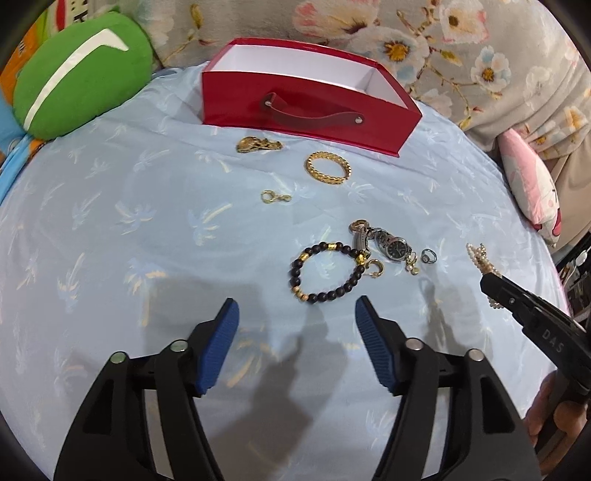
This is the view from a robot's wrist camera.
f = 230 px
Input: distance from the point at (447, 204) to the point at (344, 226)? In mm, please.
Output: 222
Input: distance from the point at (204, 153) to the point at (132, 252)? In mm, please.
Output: 144
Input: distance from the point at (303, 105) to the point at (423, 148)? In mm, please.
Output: 303
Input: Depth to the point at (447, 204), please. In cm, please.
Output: 31.2
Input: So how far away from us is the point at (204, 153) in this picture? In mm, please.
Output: 243
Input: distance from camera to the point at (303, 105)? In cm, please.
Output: 27.3
